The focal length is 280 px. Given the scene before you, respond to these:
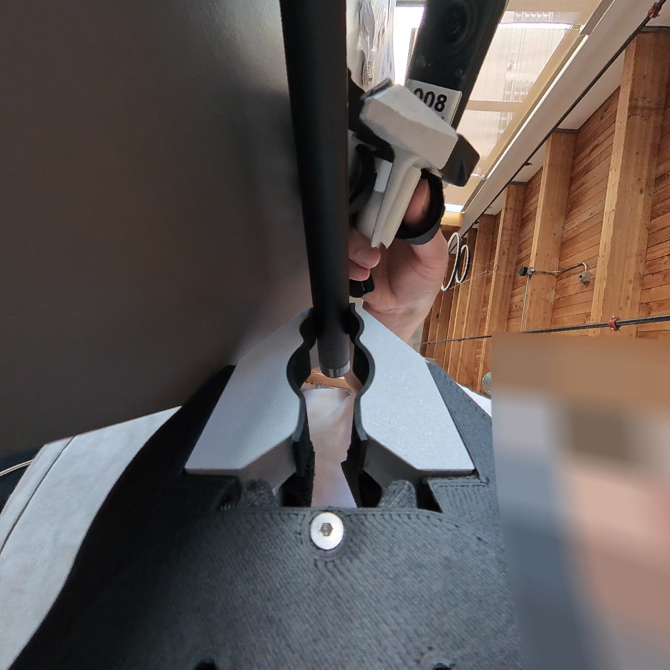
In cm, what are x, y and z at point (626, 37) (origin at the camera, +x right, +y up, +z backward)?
(281.2, 287.3, -271.1)

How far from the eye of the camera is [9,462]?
16.7 centimetres

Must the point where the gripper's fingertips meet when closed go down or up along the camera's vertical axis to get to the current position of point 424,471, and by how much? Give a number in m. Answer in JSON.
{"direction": "down", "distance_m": 0.045}

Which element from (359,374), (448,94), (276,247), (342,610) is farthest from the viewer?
(448,94)

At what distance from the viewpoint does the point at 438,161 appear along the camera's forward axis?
12.2 centimetres

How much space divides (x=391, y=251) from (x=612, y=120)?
4949 mm

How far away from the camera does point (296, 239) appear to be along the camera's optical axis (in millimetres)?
159

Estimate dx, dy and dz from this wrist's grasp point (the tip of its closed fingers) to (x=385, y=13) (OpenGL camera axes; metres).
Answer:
(0.072, 0.443, -0.248)

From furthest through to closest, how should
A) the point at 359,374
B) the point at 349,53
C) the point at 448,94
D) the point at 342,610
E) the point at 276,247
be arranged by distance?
the point at 349,53
the point at 448,94
the point at 276,247
the point at 359,374
the point at 342,610

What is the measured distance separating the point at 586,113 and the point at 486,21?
5.287 metres

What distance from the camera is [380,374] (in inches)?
3.57

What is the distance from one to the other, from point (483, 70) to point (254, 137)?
5044 mm

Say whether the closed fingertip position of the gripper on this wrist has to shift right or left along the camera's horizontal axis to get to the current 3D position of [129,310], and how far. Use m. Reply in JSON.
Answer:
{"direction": "left", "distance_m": 0.041}

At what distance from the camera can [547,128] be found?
3.822m

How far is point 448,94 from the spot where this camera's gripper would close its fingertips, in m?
0.167

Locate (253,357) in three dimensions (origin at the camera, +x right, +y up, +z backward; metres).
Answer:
(-0.029, -0.008, -0.099)

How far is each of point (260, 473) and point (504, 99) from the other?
5.445m

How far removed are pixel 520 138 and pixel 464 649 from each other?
18.461 feet

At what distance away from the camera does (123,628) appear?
4.0 centimetres

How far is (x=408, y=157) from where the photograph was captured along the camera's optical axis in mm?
113

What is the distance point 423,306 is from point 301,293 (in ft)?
0.376

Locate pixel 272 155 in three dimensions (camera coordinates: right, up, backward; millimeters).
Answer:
(-25, 71, -111)

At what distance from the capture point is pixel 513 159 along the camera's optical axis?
4.483m

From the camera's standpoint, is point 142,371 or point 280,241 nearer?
point 142,371

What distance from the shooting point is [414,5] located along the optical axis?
9.842 ft

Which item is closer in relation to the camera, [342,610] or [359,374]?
[342,610]

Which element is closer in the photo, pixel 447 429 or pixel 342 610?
pixel 342 610
